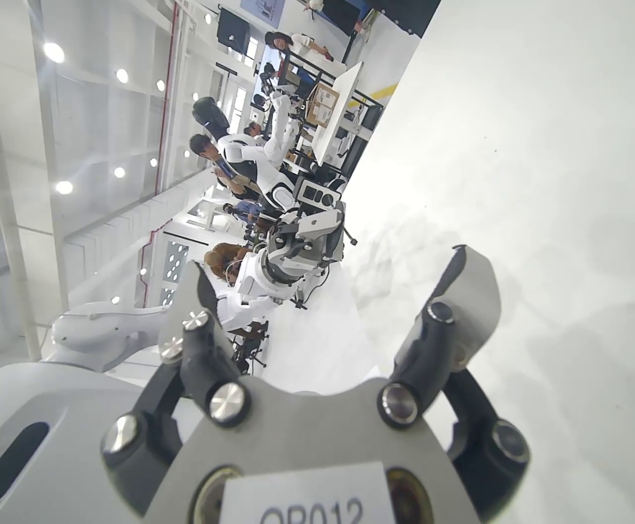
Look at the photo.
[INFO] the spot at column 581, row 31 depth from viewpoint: 18 cm
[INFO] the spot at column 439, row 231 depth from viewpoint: 26 cm
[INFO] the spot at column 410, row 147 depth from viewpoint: 37 cm
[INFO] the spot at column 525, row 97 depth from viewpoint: 21 cm
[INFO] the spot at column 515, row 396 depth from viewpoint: 15 cm
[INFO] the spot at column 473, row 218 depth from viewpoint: 23 cm
